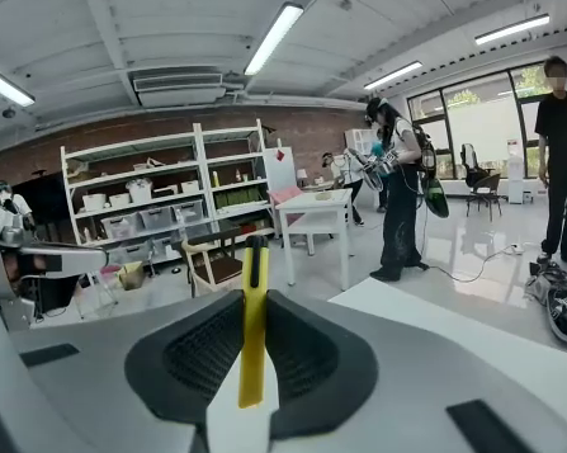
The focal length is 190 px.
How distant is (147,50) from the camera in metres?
1.368

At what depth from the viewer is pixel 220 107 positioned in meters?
2.981

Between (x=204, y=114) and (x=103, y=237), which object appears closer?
(x=103, y=237)

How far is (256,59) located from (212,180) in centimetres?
186.9

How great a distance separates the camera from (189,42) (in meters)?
1.515

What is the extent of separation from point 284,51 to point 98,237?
3838mm

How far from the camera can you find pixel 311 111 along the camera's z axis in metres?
3.895

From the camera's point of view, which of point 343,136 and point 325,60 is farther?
point 343,136

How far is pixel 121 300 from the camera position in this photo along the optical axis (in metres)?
1.695

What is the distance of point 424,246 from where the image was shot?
7.018ft

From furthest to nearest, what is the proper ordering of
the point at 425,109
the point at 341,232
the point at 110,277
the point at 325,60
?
the point at 425,109 > the point at 325,60 > the point at 110,277 > the point at 341,232

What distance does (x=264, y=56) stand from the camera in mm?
1738

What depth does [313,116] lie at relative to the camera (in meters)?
3.941

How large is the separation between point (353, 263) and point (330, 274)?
1.099ft

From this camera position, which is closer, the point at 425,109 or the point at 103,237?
the point at 103,237

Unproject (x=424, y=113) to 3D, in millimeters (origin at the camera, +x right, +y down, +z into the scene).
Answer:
(3601, -2665, 3793)

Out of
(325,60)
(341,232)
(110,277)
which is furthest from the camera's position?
(325,60)

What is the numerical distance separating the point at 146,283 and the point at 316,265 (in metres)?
2.113

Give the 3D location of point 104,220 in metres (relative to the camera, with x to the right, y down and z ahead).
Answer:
(-2.232, -0.019, 1.816)

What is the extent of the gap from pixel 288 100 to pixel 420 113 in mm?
3462

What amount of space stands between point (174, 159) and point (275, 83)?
8.009 feet

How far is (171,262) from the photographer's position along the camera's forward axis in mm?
2677

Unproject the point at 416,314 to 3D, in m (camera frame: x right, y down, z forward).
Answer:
(0.253, 0.169, 0.322)
